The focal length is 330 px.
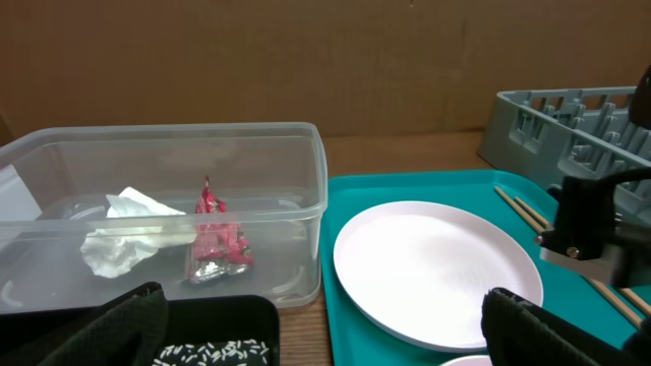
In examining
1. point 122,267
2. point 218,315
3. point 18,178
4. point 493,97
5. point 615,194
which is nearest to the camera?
point 218,315

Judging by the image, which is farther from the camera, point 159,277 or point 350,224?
point 350,224

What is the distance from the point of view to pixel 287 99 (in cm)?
58.1

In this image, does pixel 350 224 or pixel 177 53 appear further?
pixel 177 53

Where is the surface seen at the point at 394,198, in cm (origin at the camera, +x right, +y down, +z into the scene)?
(8.9, 2.0, 43.6)

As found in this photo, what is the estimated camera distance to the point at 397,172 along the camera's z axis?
509 mm

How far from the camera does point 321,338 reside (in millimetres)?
265

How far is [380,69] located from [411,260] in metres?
0.364

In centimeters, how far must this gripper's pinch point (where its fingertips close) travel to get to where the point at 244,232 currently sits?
15.9

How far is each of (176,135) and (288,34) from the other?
0.859 ft

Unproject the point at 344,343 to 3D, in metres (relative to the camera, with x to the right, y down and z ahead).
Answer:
(0.014, 0.125, 0.259)

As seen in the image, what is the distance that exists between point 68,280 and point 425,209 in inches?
14.57

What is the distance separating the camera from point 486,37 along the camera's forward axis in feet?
1.848

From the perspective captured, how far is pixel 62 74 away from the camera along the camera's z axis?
52.6 centimetres

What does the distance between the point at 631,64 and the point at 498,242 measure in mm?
567

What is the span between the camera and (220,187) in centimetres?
41.7

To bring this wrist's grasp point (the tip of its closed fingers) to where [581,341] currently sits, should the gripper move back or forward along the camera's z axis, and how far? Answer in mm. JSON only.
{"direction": "back", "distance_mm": 32}

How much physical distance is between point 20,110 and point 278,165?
0.486m

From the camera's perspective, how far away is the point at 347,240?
33.8 centimetres

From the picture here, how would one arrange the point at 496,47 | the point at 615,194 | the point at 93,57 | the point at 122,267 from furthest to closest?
the point at 496,47 > the point at 93,57 > the point at 615,194 > the point at 122,267

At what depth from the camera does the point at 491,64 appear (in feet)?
1.934

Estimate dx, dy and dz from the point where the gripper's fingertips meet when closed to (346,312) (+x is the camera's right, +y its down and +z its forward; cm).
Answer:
(1.8, 7.7, 18.8)

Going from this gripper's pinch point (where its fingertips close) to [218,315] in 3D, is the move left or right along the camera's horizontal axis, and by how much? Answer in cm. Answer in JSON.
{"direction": "left", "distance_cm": 8.0}

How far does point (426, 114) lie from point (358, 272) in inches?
16.26

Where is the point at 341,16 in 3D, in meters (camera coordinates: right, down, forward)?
(0.024, -0.264, 0.520)

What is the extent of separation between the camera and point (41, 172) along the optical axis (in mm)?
355

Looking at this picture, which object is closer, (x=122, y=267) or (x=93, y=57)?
(x=122, y=267)
